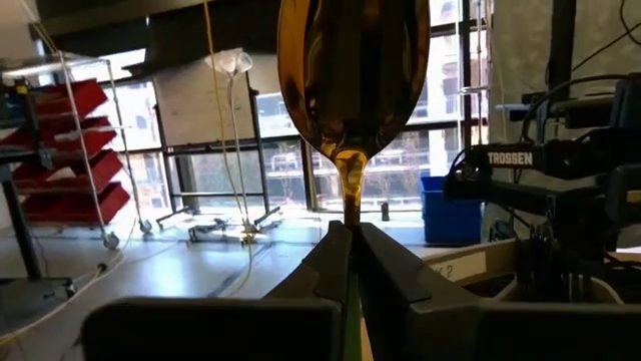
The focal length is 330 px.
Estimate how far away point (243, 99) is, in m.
3.300
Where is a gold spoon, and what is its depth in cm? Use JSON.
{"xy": [353, 41], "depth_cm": 9.7}
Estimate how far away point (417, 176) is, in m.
3.175
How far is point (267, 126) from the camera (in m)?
3.374
